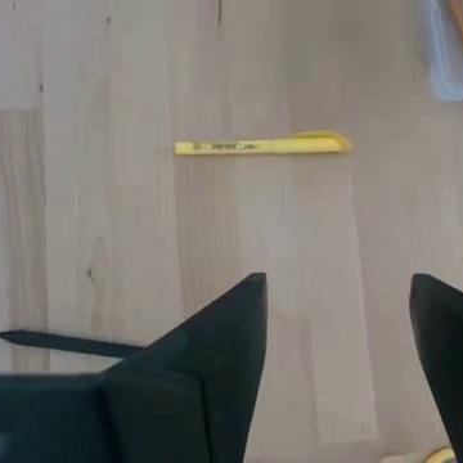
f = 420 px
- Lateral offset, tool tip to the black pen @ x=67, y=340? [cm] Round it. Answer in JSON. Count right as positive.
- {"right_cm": -17}
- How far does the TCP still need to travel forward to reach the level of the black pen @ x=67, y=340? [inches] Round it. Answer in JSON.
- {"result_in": 6}
